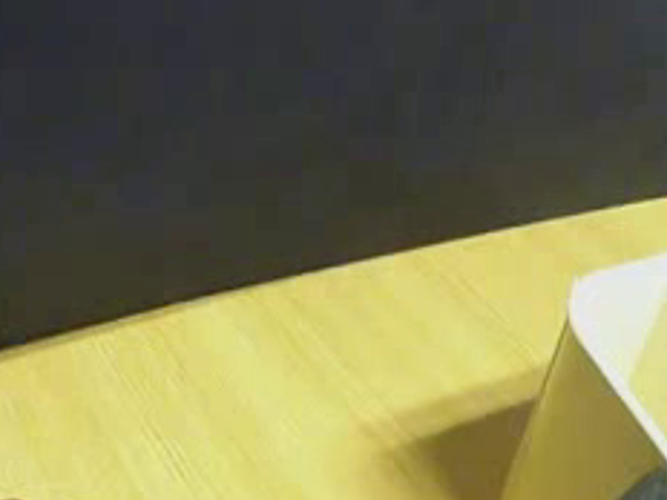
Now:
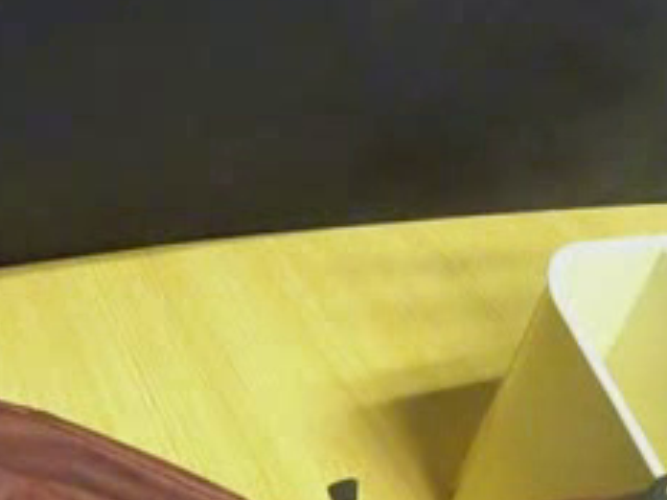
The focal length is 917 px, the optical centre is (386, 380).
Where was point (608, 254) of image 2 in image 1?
[624, 278]
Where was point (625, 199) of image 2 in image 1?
[624, 199]
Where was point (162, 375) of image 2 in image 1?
[187, 445]
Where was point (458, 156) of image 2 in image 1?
[453, 182]
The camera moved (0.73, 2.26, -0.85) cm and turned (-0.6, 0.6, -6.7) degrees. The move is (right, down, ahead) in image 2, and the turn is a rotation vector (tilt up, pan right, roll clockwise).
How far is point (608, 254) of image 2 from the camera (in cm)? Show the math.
Match in image 1: (624, 278)
Lens distortion: too large to triangulate
Depth ~ 41.8 cm
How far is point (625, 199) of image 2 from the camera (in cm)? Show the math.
Match in image 1: (624, 199)
Lens distortion: too large to triangulate
Depth ~ 76.7 cm
